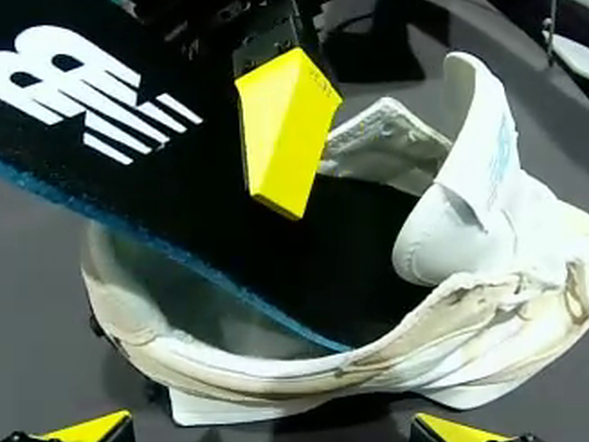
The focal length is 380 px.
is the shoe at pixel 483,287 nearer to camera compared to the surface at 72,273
yep
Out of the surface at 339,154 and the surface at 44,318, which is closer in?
the surface at 339,154
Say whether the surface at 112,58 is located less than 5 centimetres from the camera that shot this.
nope
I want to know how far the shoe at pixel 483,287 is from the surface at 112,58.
12.0 centimetres
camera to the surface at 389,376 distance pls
12.9 centimetres
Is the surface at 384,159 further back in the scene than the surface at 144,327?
yep
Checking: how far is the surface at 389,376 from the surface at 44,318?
21.9 centimetres
